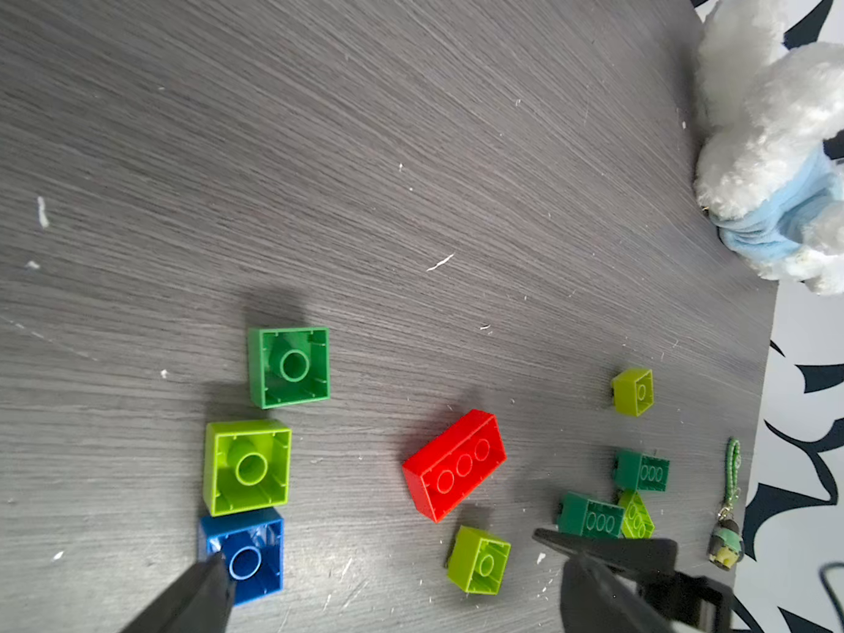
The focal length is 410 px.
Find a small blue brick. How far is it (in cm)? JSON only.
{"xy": [243, 534], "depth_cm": 17.8}
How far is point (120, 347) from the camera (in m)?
0.162
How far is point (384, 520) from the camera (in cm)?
24.1
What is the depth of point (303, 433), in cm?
20.8
